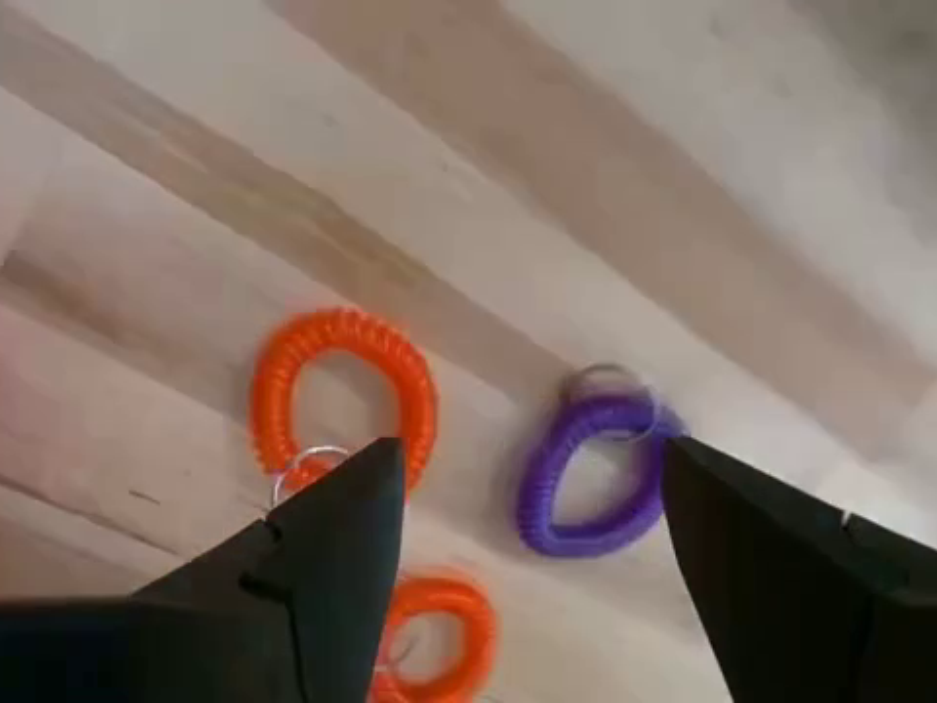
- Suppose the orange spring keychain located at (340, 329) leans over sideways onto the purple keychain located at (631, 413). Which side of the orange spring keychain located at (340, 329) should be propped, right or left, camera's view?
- right
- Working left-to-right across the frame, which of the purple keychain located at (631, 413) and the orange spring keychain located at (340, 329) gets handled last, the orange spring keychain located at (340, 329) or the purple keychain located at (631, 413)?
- the purple keychain
